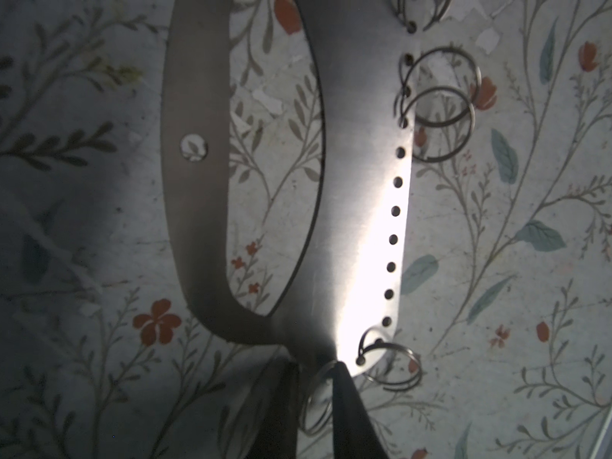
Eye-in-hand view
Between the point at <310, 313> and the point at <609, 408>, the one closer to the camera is the point at <310, 313>.
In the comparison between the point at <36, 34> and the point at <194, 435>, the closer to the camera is the point at <36, 34>.
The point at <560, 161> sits 0.112 meters from the camera.
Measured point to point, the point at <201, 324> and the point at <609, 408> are 0.222 meters apart.
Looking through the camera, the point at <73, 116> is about 0.075 meters away.
